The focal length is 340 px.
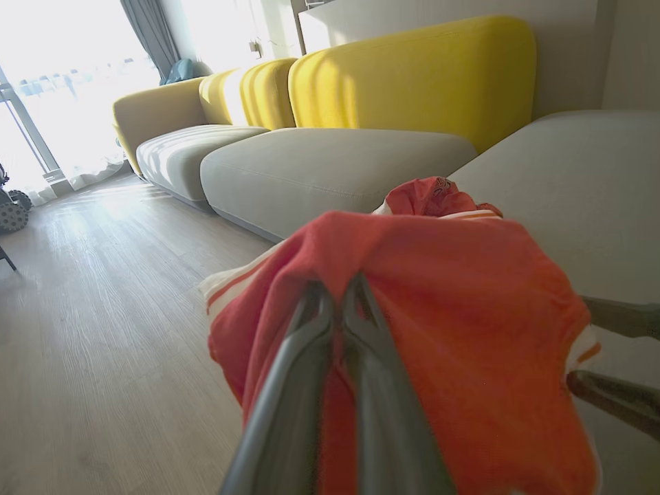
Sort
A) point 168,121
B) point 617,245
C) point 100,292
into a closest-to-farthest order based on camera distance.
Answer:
point 617,245 < point 100,292 < point 168,121

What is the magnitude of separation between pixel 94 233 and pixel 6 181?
4.048 ft

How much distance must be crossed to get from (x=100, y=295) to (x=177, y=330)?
545 mm

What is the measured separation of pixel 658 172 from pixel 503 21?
73.3 centimetres

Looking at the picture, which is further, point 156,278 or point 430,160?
point 156,278

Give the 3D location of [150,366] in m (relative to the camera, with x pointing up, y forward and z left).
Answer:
(-0.341, 0.984, 0.512)

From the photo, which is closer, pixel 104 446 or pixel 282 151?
pixel 104 446

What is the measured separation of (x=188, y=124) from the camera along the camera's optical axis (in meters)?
2.674

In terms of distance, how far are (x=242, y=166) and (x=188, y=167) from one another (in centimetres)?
59.1

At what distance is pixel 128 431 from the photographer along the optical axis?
0.811m

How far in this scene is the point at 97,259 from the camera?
5.666 ft

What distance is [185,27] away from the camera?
10.056ft

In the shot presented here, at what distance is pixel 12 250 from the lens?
2148 mm

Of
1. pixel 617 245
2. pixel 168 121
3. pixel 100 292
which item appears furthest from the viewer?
pixel 168 121

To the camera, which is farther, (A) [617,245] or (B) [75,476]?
(B) [75,476]

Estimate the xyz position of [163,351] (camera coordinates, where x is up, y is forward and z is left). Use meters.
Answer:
(-0.311, 1.029, 0.498)

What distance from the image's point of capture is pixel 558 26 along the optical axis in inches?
40.99

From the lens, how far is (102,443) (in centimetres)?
79.7

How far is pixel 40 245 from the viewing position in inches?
83.36

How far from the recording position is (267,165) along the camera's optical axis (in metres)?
1.208

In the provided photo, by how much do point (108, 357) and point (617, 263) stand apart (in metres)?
1.277

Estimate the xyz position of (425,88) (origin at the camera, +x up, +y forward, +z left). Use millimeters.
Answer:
(576, 1175, -344)

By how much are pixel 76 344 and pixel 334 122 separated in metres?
1.353
